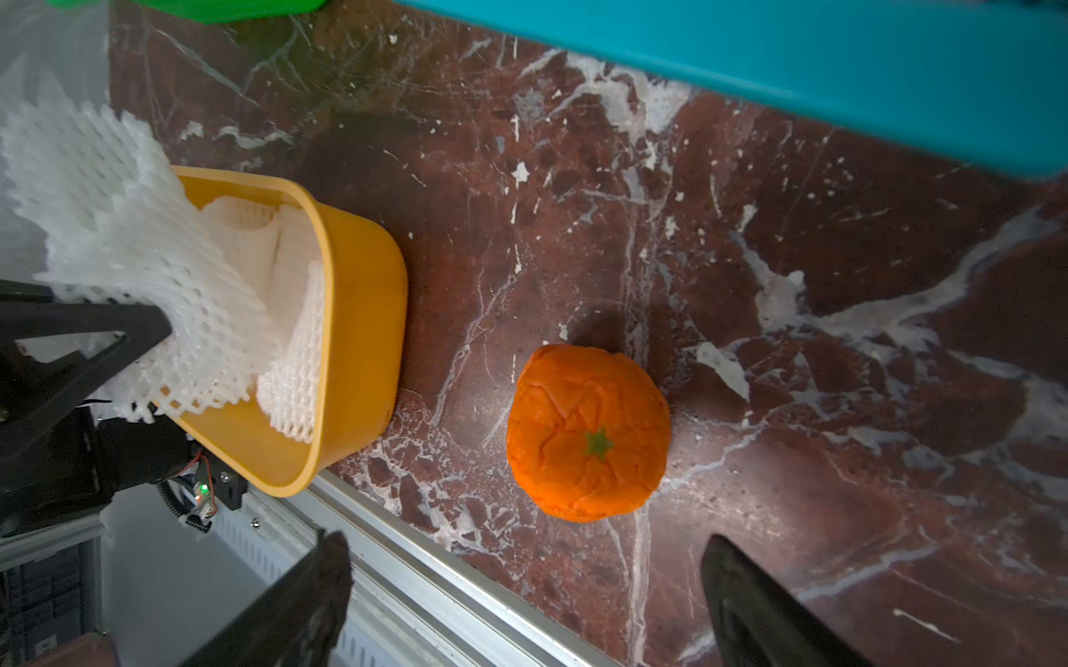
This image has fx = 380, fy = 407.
Q: Can you tell whether the orange is broader than 3.9 cm? Return a boolean.
A: True
Q: From the camera, how far is the yellow tray? Use cm.
A: ~19.9 cm
